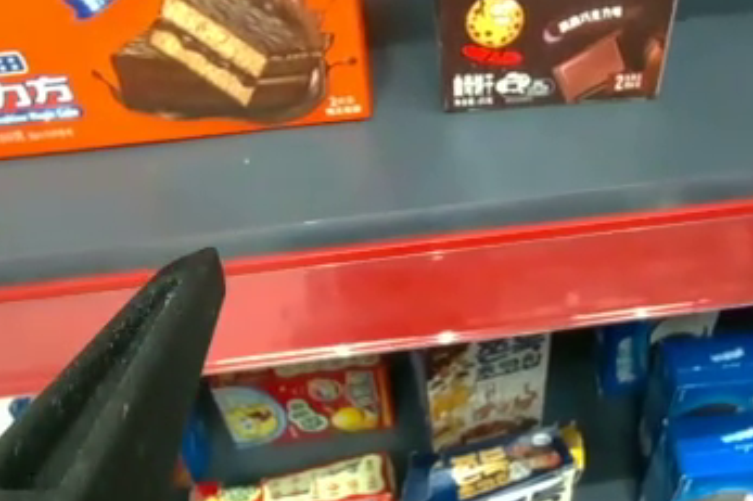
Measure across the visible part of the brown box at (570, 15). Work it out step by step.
Physical size ≈ 8.9 cm
Endpoints: (437, 15), (673, 15)
Apparent size = 673 - 437 = 236 px
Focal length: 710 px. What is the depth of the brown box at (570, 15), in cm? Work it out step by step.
Depth = focal length · physical size / apparent size = 710 · 8.9 / 236 = 26.8 cm
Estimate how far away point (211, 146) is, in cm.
27.7
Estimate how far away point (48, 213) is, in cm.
25.3
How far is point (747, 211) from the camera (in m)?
0.251
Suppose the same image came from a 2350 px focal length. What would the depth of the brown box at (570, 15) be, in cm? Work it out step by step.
Depth = focal length · physical size / apparent size = 2350 · 8.9 / 236 = 88.6 cm
